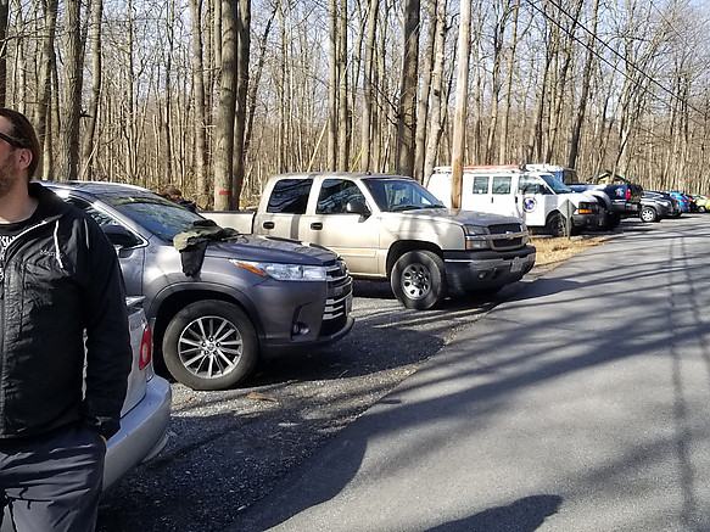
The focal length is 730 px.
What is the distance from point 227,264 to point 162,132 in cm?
5886

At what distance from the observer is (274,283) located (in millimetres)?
6181

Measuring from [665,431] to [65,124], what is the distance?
15.9 m

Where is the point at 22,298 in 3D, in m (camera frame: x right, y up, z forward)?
(-1.00, -0.10, 2.26)

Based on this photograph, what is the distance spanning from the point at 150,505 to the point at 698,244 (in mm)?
18696

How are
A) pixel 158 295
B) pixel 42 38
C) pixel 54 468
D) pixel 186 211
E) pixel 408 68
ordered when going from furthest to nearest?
pixel 408 68, pixel 42 38, pixel 186 211, pixel 158 295, pixel 54 468

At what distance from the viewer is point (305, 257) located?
253 inches

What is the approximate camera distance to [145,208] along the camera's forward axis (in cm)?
681

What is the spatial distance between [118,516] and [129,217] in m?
3.11

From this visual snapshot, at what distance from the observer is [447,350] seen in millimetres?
7691

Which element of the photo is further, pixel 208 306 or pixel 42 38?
pixel 42 38

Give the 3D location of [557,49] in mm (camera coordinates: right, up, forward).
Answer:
(10492, 11251, 37242)

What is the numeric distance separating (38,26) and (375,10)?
13.0 m

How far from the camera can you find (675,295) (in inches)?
421

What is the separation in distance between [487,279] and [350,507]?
6371 mm

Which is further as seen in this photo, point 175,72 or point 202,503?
point 175,72

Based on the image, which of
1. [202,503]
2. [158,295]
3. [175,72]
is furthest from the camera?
[175,72]

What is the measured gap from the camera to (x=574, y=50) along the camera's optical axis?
40.1 m

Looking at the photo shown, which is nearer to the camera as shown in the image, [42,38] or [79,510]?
[79,510]

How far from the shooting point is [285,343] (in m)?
6.16

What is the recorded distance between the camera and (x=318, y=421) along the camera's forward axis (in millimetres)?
5459

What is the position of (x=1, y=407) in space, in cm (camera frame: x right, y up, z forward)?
(-105, -42, 226)

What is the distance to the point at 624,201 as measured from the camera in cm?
2771
